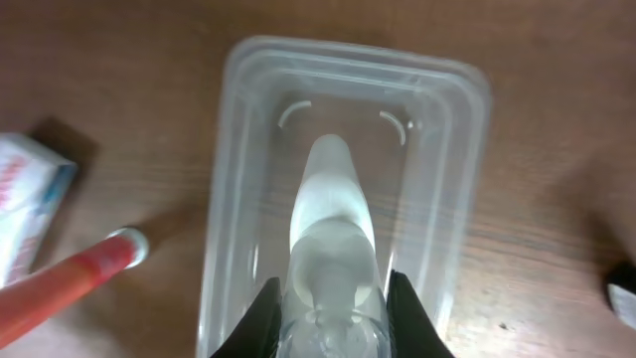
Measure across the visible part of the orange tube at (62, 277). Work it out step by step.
Actual size ~ 2.7 cm
Edges: (54, 264), (77, 300)
Size in the image = sqrt((77 - 54)**2 + (300 - 264)**2) = 43 px
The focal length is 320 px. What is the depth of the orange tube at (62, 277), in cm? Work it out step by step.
Distance from the camera = focal length * actual size / size in the image = 320 * 2.7 / 43 = 20.1 cm
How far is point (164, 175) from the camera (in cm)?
27.3
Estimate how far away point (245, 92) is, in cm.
17.2
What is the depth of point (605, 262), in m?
0.267
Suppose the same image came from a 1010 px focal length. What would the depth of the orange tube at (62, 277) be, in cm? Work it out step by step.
Distance from the camera = focal length * actual size / size in the image = 1010 * 2.7 / 43 = 63.4 cm
